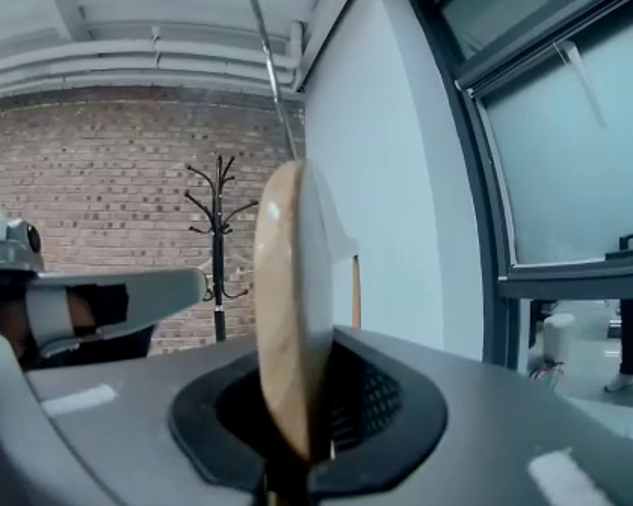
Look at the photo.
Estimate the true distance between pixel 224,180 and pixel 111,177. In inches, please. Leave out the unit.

35.0

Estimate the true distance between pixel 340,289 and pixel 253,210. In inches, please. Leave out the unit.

30.8

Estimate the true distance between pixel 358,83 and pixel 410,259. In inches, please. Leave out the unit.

34.0

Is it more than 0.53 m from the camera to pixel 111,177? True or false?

True

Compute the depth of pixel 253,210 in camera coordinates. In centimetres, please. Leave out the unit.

149.8

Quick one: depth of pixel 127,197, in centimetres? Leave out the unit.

119.6

